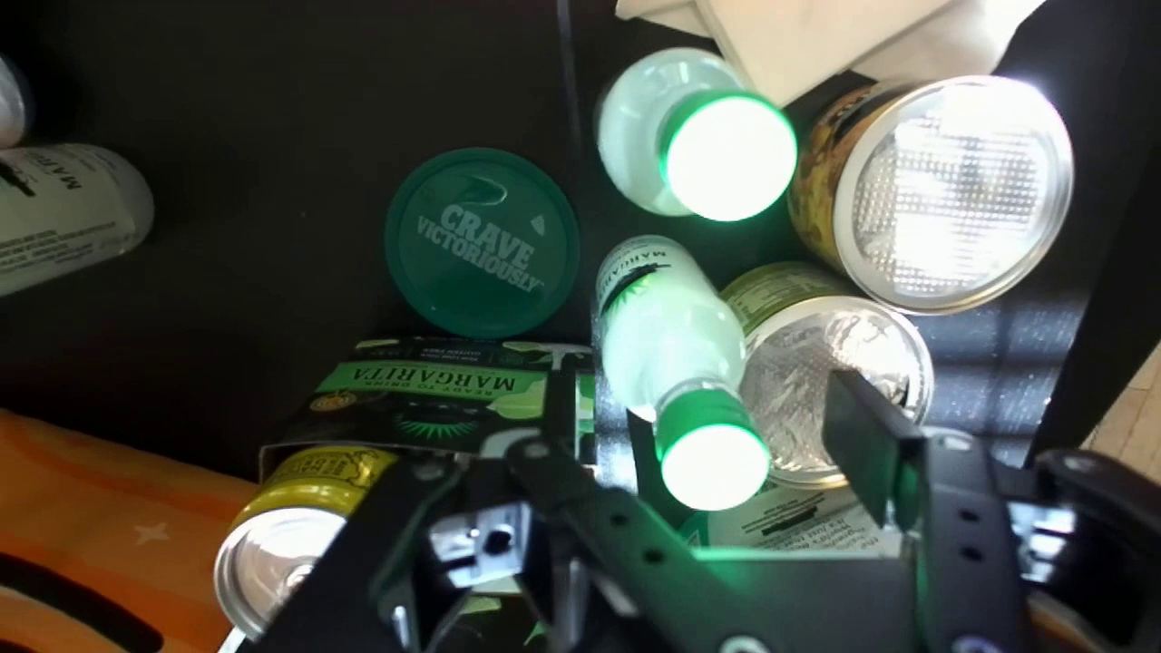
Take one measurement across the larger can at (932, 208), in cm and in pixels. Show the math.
Actual span: about 8.5 cm
Edges: (923, 83), (940, 312)
Apparent span = sqrt((940 - 923)^2 + (312 - 83)^2) = 230 px
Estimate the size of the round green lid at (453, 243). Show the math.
Actual span: about 8.7 cm
Edges: (385, 243), (578, 243)
Apparent span = 578 - 385 = 193 px
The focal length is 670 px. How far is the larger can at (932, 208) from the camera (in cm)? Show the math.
Distance from the camera = focal length * actual span / apparent span = 670 * 8.5 / 230 = 24.8 cm
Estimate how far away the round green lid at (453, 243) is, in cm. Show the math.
Distance from the camera = focal length * actual span / apparent span = 670 * 8.7 / 193 = 30.2 cm
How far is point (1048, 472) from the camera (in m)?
0.117
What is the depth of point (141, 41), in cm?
27.6
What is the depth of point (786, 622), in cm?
8.1
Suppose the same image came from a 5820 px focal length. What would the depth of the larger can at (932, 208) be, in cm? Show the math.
Distance from the camera = focal length * actual span / apparent span = 5820 * 8.5 / 230 = 215.1 cm
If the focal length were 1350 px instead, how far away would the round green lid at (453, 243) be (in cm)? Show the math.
Distance from the camera = focal length * actual span / apparent span = 1350 * 8.7 / 193 = 60.9 cm
